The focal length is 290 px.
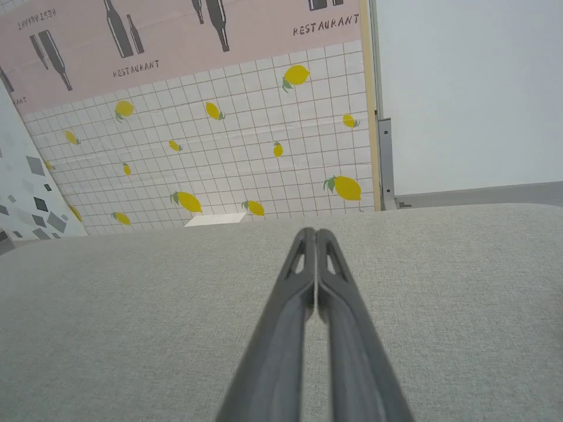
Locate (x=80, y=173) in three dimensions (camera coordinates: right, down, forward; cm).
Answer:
(-71.0, -13.5, 107.3)

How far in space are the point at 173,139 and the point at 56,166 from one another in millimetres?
515

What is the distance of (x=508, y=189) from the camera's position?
0.875 meters

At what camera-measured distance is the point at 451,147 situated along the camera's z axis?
86.5 centimetres

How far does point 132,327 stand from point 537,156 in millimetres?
1099

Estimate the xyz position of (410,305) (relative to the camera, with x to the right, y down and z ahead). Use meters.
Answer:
(0.114, 0.084, 0.247)

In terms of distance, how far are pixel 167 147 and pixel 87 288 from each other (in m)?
0.640

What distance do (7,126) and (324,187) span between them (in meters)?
1.124

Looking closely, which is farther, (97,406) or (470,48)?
(470,48)

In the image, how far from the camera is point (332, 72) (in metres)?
0.704

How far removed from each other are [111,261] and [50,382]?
195 mm

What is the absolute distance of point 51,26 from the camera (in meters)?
0.837

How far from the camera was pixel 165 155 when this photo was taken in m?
0.946

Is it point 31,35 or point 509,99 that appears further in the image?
point 31,35

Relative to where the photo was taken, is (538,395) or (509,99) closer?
(538,395)

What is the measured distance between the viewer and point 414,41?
76.8 centimetres

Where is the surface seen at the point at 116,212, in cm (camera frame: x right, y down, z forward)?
(-61.0, 0.5, 112.1)

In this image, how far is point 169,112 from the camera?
2.862 feet

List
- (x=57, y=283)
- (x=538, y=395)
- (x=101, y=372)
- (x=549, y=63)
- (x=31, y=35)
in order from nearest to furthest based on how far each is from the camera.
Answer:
(x=538, y=395), (x=101, y=372), (x=57, y=283), (x=549, y=63), (x=31, y=35)

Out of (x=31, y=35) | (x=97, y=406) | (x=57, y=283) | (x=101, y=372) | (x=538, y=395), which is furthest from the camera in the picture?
(x=31, y=35)

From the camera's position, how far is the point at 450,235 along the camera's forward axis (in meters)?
0.326

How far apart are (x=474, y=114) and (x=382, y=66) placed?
0.309 meters

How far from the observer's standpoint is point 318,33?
2.221 ft
